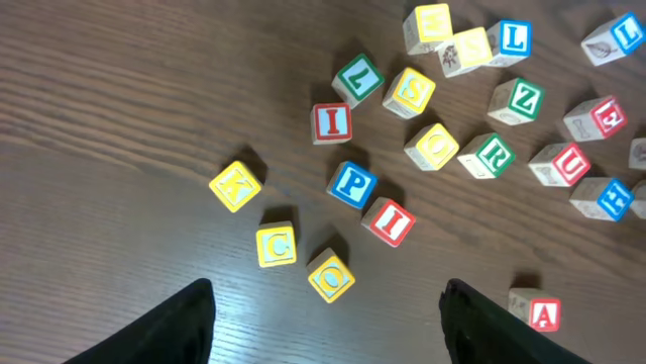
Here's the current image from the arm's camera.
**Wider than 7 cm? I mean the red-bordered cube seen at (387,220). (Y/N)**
N

